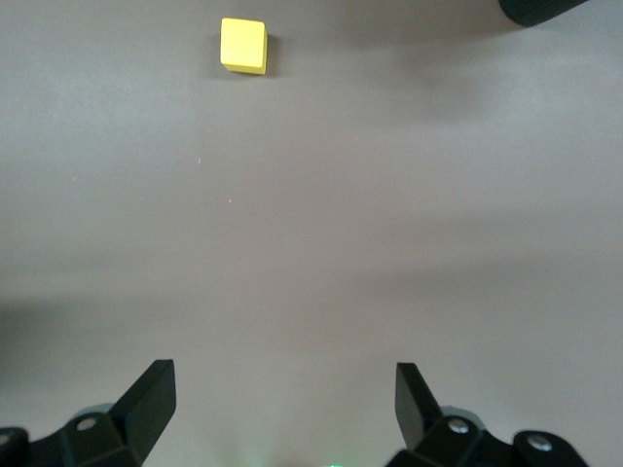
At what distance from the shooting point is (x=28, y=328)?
560 millimetres

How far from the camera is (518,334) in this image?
59.2cm

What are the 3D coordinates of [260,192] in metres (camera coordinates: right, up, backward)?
(-0.074, 0.060, -0.524)

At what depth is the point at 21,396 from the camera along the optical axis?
588 mm

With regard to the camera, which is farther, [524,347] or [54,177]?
[524,347]

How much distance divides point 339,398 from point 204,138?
0.45 m

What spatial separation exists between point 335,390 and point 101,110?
1.746 feet

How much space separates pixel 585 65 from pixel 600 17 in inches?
2.25

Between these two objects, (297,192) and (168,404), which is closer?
(168,404)

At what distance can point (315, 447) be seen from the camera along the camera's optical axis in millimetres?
631

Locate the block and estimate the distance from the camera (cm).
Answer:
[244, 45], 43.3 cm

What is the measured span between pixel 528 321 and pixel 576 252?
127 millimetres

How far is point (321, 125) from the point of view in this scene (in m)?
0.51

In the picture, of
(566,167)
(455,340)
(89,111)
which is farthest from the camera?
(455,340)

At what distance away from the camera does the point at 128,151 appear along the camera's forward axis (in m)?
0.50

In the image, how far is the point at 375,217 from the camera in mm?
538

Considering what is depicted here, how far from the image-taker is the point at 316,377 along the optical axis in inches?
23.55

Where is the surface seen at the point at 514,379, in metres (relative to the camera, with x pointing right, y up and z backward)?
(0.328, -0.238, -0.612)
